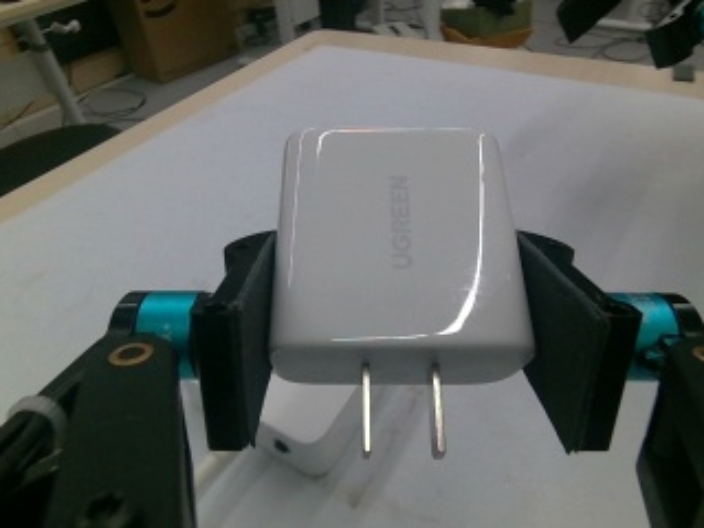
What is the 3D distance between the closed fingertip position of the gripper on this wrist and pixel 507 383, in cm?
15.4

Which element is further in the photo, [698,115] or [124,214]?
[698,115]

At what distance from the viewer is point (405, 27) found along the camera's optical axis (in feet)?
7.759

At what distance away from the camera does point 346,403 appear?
207 millimetres

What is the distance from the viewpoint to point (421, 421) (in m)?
0.229

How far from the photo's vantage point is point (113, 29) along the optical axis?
2.387 m

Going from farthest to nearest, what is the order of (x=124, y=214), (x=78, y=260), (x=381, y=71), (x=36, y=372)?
1. (x=381, y=71)
2. (x=124, y=214)
3. (x=78, y=260)
4. (x=36, y=372)

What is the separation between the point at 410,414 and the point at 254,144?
1.023 ft

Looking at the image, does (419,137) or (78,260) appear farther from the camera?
(78,260)

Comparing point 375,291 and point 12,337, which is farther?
point 12,337

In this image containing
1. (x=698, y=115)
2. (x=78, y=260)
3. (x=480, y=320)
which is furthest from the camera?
(x=698, y=115)

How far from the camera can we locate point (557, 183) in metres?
0.367

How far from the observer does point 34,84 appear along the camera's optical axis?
5.291 feet

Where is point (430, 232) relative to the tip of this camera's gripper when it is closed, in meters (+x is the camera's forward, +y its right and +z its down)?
(-0.027, 0.005, -0.013)

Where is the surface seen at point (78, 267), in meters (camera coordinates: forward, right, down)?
(0.337, -0.195, 0.002)

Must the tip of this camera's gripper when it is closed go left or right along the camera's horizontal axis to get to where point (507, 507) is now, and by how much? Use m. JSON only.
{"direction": "right", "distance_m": 0.055}

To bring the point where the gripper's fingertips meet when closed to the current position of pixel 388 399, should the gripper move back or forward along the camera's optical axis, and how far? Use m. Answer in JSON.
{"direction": "forward", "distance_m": 0.126}

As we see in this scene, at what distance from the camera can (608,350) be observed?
66 mm

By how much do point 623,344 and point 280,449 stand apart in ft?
0.573

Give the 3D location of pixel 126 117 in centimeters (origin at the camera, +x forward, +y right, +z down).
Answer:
(215.1, -102.3, -66.3)

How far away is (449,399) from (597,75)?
0.455m

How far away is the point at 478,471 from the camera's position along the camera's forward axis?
0.688 ft

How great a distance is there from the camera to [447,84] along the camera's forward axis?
0.521 metres

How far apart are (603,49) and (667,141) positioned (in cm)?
235.5

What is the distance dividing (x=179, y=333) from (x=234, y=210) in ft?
0.999

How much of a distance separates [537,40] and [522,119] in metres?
2.345

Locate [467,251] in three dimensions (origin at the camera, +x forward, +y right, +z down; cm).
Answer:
(8.6, 2.1, -0.2)
